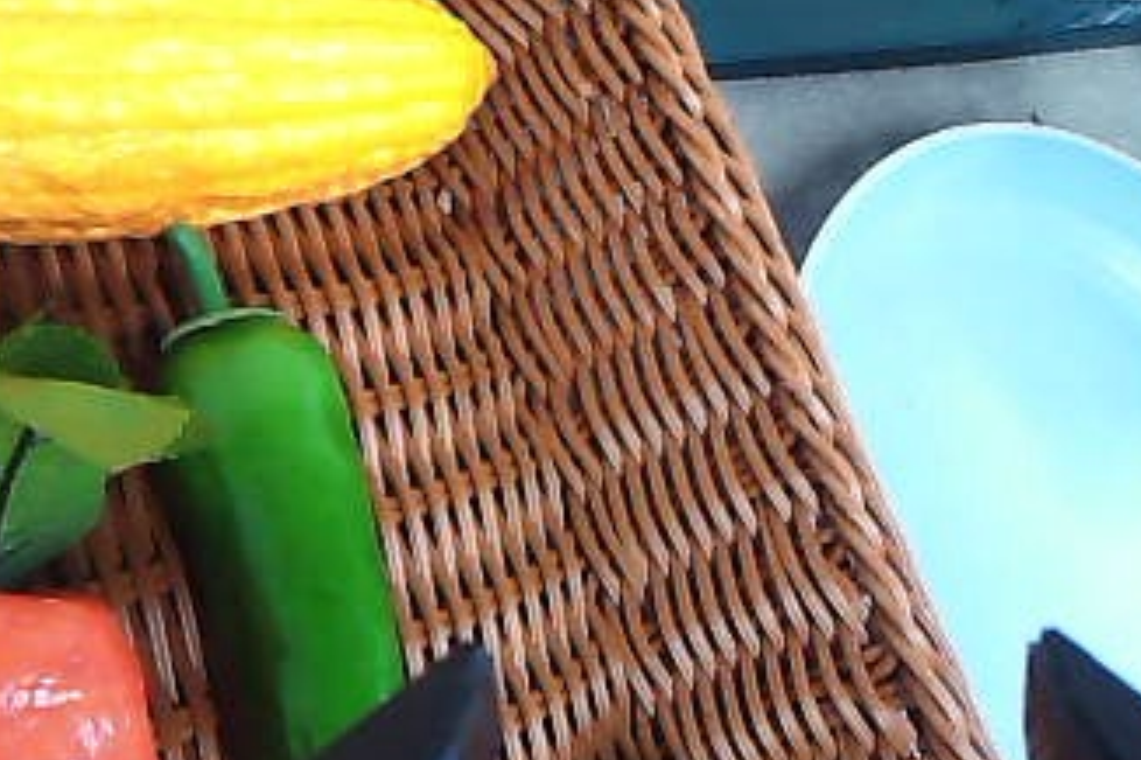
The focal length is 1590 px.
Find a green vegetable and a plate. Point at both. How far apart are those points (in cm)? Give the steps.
Green vegetable: pixel (267, 492), depth: about 25.4 cm
Plate: pixel (1055, 334), depth: about 43.4 cm
Gap in the image plane: about 15.8 cm
Depth gap = 43.4 - 25.4 = 18.0 cm
Distance = sqrt(gap in the image plane^2 + depth gap^2) = sqrt(15.8^2 + 18.0^2) = 24.0 cm
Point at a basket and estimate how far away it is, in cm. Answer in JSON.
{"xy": [635, 506], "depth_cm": 31.1}
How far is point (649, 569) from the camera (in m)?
0.310
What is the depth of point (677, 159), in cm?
30.7
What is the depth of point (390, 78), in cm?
28.7
